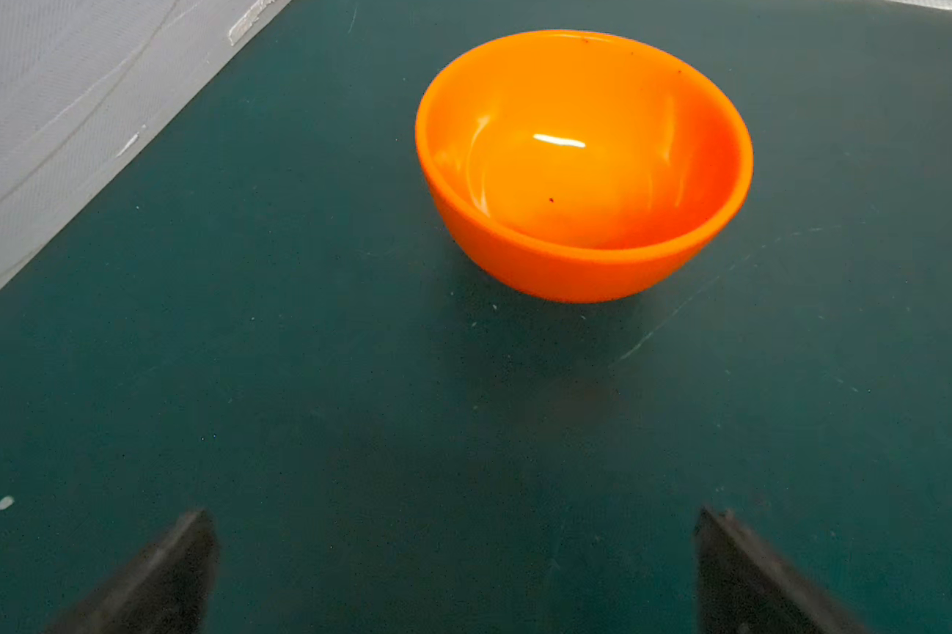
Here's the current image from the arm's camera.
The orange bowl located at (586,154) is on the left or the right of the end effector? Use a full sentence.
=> To bring the tool in line with the orange bowl located at (586,154), nudge it right.
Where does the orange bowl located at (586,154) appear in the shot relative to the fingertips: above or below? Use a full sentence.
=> In the shot, the orange bowl located at (586,154) is above the fingertips.
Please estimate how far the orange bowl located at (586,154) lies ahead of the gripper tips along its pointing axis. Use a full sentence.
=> The approach depth from the fingertips to the orange bowl located at (586,154) is about 5.8 in.
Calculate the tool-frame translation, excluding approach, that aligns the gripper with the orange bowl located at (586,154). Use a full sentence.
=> The alignment correction needed for the orange bowl located at (586,154) in the tool frame is 2.2 in right and 1.2 in up.
